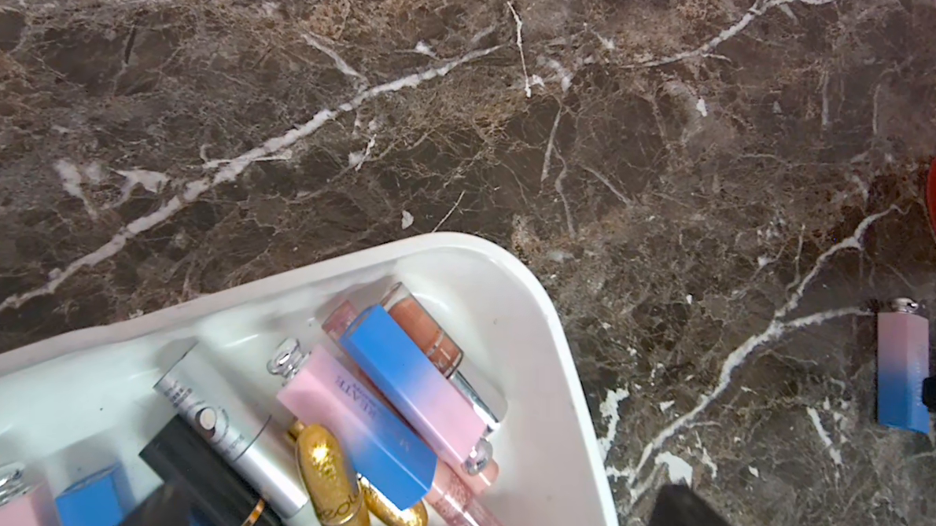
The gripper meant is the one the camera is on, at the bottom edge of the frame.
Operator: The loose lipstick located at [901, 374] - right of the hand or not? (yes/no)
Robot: Yes.
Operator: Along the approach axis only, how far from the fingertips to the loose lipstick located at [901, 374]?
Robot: 201 mm.
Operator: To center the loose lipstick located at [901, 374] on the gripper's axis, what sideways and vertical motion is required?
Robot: Right 317 mm; down 158 mm.
